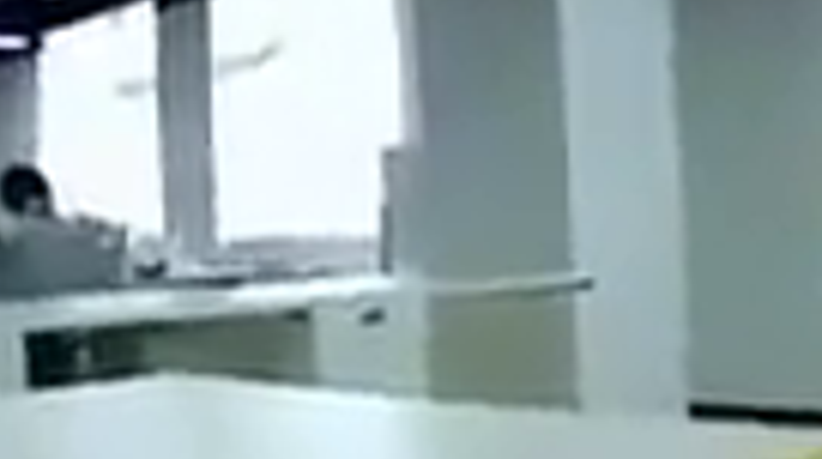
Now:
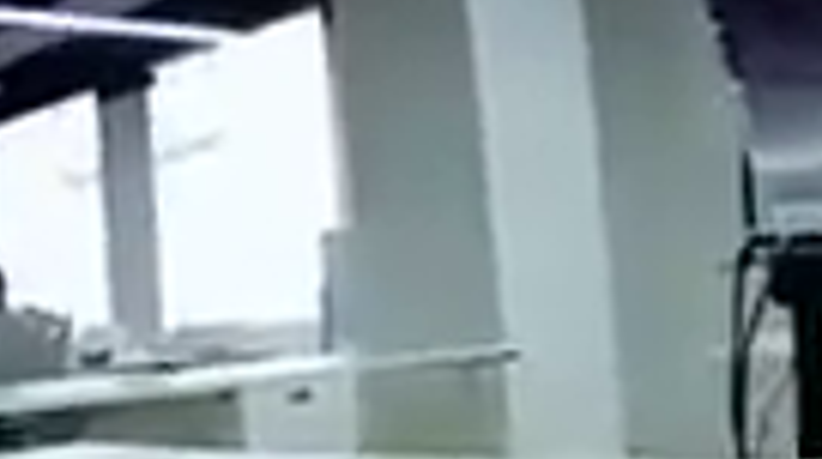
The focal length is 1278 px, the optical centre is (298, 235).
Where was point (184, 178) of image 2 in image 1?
[242, 89]
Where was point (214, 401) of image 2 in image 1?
[284, 321]
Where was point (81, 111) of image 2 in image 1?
[139, 18]
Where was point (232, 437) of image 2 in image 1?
[302, 367]
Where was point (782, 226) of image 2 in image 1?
out of view
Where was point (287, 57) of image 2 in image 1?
out of view
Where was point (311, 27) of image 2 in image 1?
out of view
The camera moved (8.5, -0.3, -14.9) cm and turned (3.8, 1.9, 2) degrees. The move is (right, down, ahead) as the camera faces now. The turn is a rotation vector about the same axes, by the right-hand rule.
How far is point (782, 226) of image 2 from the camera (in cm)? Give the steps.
In image 1: out of view, so can't triangulate
Estimated depth: about 90.0 cm
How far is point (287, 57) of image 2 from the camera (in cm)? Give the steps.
In image 1: out of view, so can't triangulate
Estimated depth: about 578.5 cm
